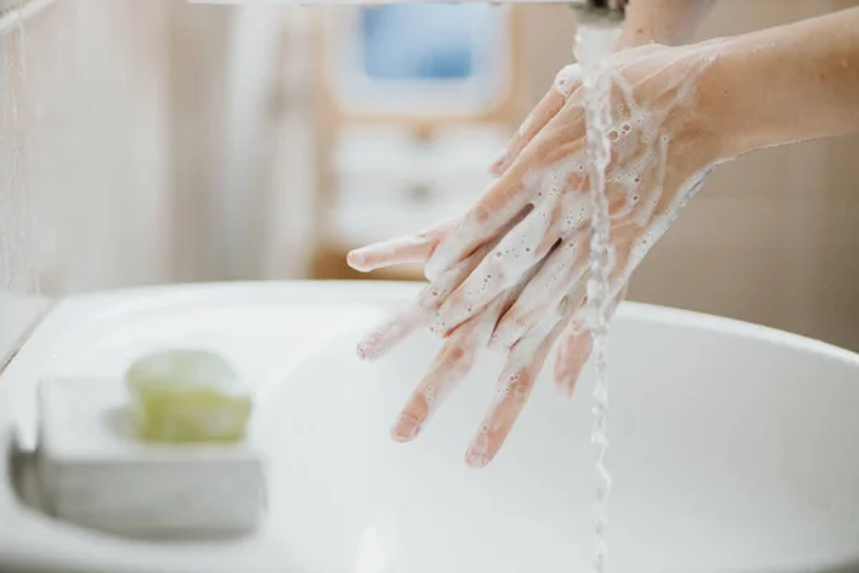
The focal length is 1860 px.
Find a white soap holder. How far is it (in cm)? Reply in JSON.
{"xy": [139, 470], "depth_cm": 85.0}
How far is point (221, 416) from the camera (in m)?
0.889
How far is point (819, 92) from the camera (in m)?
0.963
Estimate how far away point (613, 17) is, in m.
0.983
